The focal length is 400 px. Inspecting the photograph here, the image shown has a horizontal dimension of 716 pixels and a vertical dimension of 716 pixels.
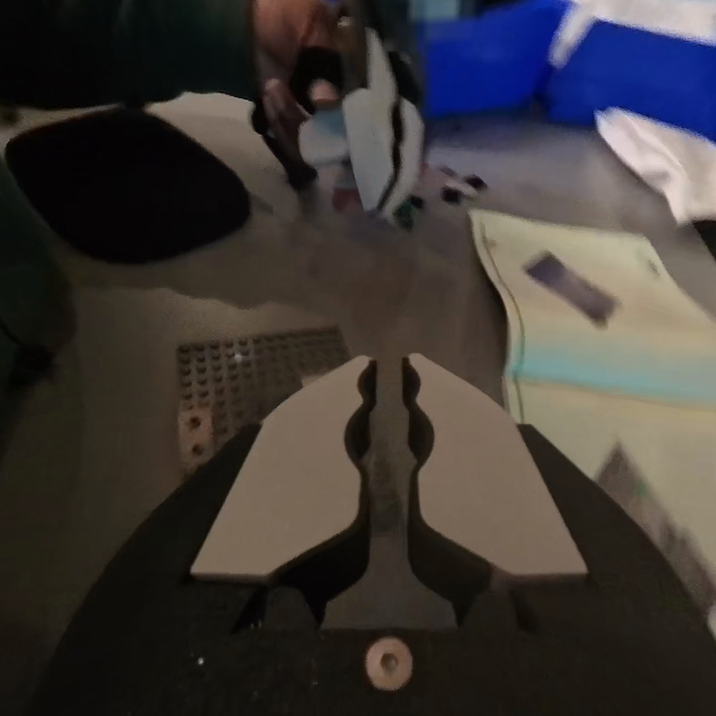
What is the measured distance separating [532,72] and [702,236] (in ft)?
0.935

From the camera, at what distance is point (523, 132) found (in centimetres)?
48.6

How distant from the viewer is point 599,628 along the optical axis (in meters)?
0.051

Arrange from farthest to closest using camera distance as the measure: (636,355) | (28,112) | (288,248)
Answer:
1. (28,112)
2. (288,248)
3. (636,355)

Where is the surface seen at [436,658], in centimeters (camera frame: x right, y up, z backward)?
(1.0, -3.8, -4.6)

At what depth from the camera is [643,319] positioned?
26.7 centimetres

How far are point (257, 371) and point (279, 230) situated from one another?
13.8 centimetres

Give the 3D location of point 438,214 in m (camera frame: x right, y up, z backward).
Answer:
(0.074, 0.126, -0.358)

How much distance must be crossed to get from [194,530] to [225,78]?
33.5 cm

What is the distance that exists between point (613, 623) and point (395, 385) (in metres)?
0.190

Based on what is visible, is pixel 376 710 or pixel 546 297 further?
pixel 546 297

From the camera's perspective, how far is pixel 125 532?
7.05 inches

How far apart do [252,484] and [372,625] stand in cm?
12.4

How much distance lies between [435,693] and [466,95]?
55.9cm

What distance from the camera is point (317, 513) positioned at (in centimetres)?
7.2

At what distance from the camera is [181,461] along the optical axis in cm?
19.8

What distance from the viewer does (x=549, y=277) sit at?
0.307 metres

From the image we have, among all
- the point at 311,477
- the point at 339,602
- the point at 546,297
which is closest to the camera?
the point at 311,477

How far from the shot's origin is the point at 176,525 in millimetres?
72

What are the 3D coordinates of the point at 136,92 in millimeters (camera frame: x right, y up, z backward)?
(-166, 200, -333)

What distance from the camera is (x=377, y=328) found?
26.8cm

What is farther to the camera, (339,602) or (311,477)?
(339,602)

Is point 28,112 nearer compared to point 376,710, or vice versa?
point 376,710
